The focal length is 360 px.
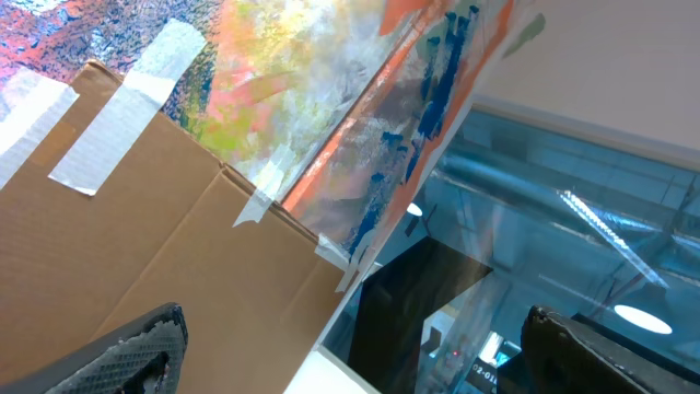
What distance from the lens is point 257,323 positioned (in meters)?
0.743

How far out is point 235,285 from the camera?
65.0 centimetres

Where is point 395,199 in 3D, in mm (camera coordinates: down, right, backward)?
(5, 123, -1027)

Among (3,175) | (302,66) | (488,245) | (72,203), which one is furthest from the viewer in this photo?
(488,245)

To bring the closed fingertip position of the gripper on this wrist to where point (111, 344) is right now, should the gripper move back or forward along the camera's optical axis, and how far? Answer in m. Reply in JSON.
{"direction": "back", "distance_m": 0.023}

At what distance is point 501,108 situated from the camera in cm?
109.0

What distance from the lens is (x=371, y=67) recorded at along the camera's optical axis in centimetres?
73.2

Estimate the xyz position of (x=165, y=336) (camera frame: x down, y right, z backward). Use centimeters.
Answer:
(3.4, -4.6, -8.7)

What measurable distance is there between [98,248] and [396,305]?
763mm

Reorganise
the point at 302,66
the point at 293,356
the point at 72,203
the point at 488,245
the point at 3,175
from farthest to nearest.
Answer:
the point at 488,245 → the point at 293,356 → the point at 302,66 → the point at 72,203 → the point at 3,175

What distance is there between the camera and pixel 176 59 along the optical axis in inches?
18.05

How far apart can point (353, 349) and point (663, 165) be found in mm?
973

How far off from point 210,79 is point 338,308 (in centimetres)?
71.2

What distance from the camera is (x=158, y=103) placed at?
0.454 metres

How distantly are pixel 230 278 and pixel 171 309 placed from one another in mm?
583

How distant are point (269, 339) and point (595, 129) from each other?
3.303ft

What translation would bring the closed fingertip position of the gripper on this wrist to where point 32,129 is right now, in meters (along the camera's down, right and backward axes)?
(-0.104, -0.332, -0.269)

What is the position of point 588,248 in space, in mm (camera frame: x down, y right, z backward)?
(138, 637, -949)

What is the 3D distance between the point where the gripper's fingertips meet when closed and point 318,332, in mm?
939

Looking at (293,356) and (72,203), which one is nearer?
(72,203)

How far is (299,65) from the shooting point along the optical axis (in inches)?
23.58

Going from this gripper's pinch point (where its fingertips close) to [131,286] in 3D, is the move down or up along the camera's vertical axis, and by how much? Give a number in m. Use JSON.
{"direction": "down", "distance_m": 0.090}

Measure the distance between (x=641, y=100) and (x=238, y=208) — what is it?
1.054 m

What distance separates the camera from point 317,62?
0.626m

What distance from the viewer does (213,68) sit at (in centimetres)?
49.5

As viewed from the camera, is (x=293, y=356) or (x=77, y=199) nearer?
(x=77, y=199)

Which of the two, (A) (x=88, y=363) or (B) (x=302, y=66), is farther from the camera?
(B) (x=302, y=66)
